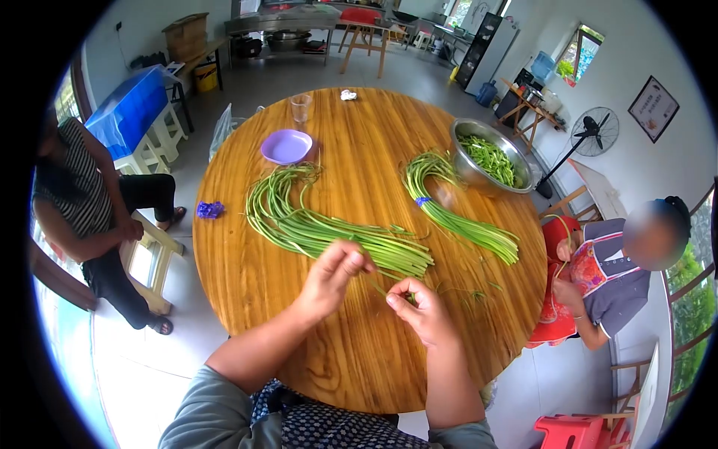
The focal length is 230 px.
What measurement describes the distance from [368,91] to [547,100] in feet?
9.48

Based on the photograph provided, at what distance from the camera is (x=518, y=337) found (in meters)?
0.46

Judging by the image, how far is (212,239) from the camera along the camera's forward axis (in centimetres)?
40.0

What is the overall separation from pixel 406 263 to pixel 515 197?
542 millimetres

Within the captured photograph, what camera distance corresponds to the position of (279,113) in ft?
2.14

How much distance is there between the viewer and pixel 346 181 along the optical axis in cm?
56.4

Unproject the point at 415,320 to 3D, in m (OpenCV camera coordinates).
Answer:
(0.052, 0.136, 0.321)

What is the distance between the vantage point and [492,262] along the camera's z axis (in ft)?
1.82

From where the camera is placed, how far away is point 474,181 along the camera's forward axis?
0.63 metres

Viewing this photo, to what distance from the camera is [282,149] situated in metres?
0.56

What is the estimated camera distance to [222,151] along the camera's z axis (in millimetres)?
519

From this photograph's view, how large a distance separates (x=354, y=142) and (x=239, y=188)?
1.157ft

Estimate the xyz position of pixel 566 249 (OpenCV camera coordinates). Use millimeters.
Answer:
(596, 64, 557)

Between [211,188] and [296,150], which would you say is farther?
[296,150]

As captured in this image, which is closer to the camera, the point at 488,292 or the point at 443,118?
the point at 488,292

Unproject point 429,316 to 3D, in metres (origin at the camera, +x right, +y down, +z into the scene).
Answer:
(0.073, 0.130, 0.318)

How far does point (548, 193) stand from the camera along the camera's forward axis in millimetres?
2994

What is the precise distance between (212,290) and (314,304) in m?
0.25

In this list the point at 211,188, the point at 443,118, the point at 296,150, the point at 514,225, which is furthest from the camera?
the point at 443,118

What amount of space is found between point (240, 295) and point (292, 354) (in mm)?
156

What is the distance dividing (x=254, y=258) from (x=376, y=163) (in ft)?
1.31

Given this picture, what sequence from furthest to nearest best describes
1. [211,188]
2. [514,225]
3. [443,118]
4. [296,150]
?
[443,118] → [514,225] → [296,150] → [211,188]
